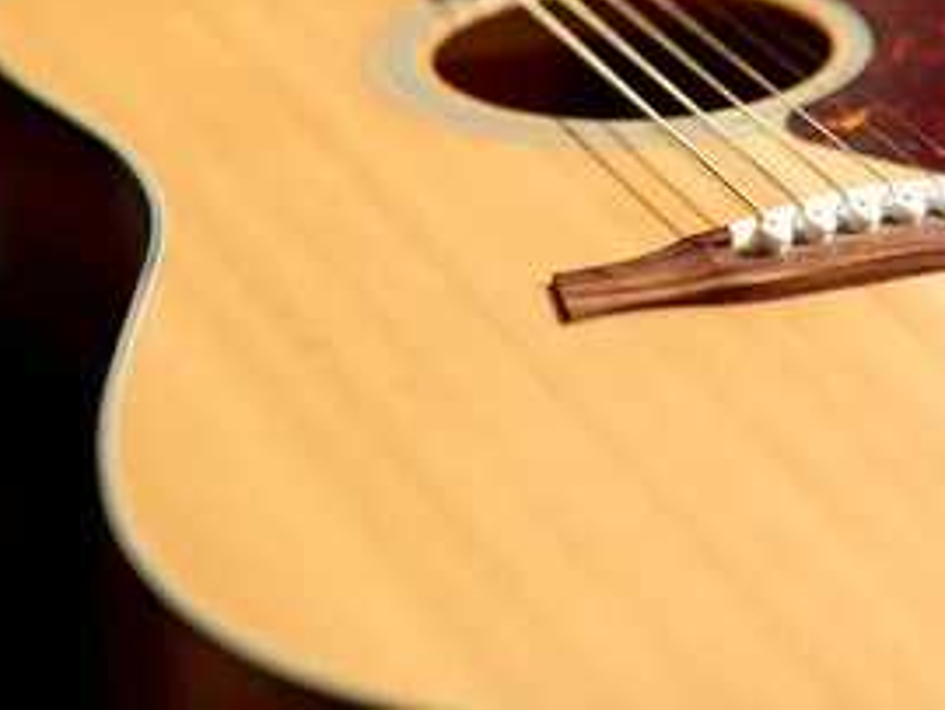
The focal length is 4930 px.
Q: Estimate the distance that separates the guitar soundhole at 656,40 and the surface at 36,148.
A. 0.05 metres
B. 0.09 metres
C. 0.29 metres
D. 0.16 metres
A: D.
Q: Quick one: depth of the guitar soundhole at 656,40?
A. 0.72 metres
B. 1.26 metres
A: B.
Q: how far between the surface at 943,1 and the surface at 299,33
A. 0.17 metres
B. 0.11 metres
C. 0.07 metres
A: A.
Q: What distance separates the surface at 299,33 from the camera?
A. 4.32 metres
B. 2.35 metres
C. 1.28 metres
D. 7.93 metres
A: C.
Q: Work out how far the surface at 467,239 is from the camera's viewpoint.
A. 0.12 metres
B. 0.26 metres
C. 0.55 metres
D. 1.17 metres
A: D.
Q: What is the distance between the camera and the surface at 36,148?
A. 2.23 metres
B. 1.25 metres
A: B.
Q: What's the depth to the surface at 943,1?
A. 0.72 metres
B. 2.27 metres
C. 0.41 metres
D. 1.28 metres
A: D.
